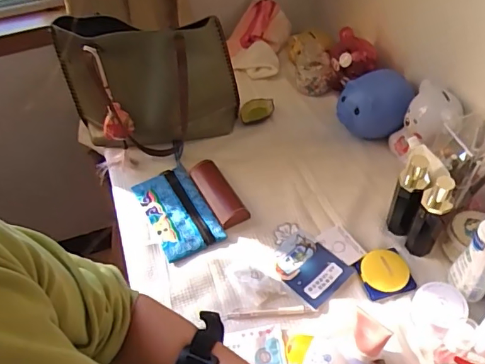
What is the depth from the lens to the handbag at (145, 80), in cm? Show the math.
Opposite edges: (64, 78), (235, 79)
Physical size across the line of sight ≈ 33.8 cm
Size in pixels = √((235 − 64)² + (79 − 78)²) = 171 px
Focal length ≈ 470 px
Distance = focal length × physical size / size in pixels = 470 × 33.8 / 171 = 92.9 cm
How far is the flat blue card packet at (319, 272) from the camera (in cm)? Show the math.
Opposite edges: (336, 256), (300, 297)
Physical size across the line of sight ≈ 9.3 cm
Size in pixels = √((336 − 300)² + (297 − 256)²) = 55 px
Distance = focal length × physical size / size in pixels = 470 × 9.3 / 55 = 79.5 cm
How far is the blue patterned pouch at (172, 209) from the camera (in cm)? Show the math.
Opposite edges: (159, 174), (200, 251)
Physical size across the line of sight ≈ 16.8 cm
Size in pixels = √((200 − 159)² + (251 − 174)²) = 87 px
Distance = focal length × physical size / size in pixels = 470 × 16.8 / 87 = 90.8 cm
